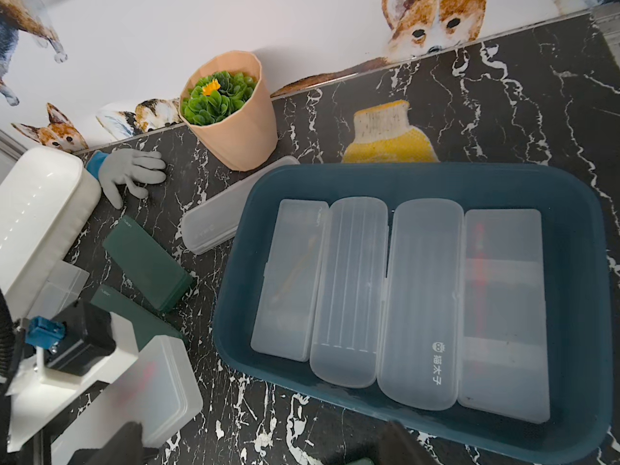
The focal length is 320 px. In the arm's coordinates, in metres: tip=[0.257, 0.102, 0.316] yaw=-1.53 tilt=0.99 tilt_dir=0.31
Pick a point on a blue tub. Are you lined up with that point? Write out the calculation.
Blue tub: at (484, 186)
Where the gripper would land, going straight down: (372, 433)
Error right in the picture ~ 0.153 m
Error up in the picture ~ 0.223 m
Picture right, in the arm's axes = (cos(yaw), sin(yaw)) = (cos(-1.53), sin(-1.53)) = (0.041, -0.999)
Picture up, in the arm's axes = (-sin(yaw), cos(yaw)) = (0.999, 0.041)
Move = error right * picture right + error up * picture up = 0.153 * (0.041, -0.999) + 0.223 * (0.999, 0.041) = (0.229, -0.144) m
Target = tip + move = (0.257, 0.102) + (0.229, -0.144) = (0.486, -0.042) m
Length of the move = sqrt(0.229**2 + (-0.144)**2) = 0.271 m
Lined up (within 0.02 m)? 0.271 >= 0.02, so no
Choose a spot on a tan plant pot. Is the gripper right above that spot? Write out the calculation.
Tan plant pot: at (239, 139)
Where the gripper would land, going straight down: (372, 433)
Error right in the picture ~ -0.130 m
Error up in the picture ~ 0.361 m
Picture right, in the arm's axes = (cos(yaw), sin(yaw)) = (cos(-1.53), sin(-1.53)) = (0.041, -0.999)
Picture up, in the arm's axes = (-sin(yaw), cos(yaw)) = (0.999, 0.041)
Move = error right * picture right + error up * picture up = -0.130 * (0.041, -0.999) + 0.361 * (0.999, 0.041) = (0.355, 0.145) m
Target = tip + move = (0.257, 0.102) + (0.355, 0.145) = (0.612, 0.247) m
Length of the move = sqrt(0.355**2 + 0.145**2) = 0.383 m
Lined up (within 0.02 m)? 0.383 >= 0.02, so no
